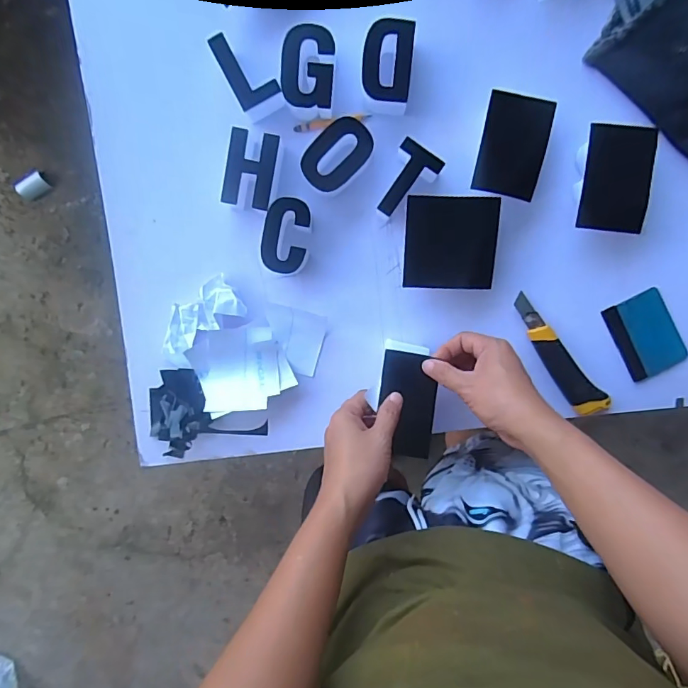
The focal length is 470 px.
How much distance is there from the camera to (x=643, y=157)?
0.502 meters

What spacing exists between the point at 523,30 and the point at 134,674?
1.818 meters

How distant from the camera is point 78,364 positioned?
4.427 feet

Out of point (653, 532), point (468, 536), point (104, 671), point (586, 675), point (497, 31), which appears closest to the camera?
point (586, 675)

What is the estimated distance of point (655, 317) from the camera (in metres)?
0.564

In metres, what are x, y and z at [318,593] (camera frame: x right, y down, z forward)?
(-0.020, 0.203, 0.380)

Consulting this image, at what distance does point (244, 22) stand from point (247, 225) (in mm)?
225

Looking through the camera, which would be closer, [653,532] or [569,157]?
[653,532]

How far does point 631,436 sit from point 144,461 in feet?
4.262

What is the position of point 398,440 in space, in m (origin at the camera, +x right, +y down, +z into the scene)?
(0.059, 0.104, 0.507)

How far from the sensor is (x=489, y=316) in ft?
1.878

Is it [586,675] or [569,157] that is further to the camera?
[569,157]

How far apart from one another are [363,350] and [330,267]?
4.31 inches

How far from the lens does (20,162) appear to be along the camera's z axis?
1.316 m

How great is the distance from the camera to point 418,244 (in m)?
0.523

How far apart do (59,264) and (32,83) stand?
47.5cm

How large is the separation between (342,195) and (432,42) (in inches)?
7.86

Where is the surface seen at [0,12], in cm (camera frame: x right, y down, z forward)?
(-96.2, -92.8, 130.8)

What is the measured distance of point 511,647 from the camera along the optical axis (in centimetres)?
29.7

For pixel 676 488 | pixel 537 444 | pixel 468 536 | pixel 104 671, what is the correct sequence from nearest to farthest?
1. pixel 537 444
2. pixel 468 536
3. pixel 676 488
4. pixel 104 671

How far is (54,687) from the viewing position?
4.672 feet

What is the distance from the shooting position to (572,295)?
1.854 ft

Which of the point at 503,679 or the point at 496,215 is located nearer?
the point at 503,679
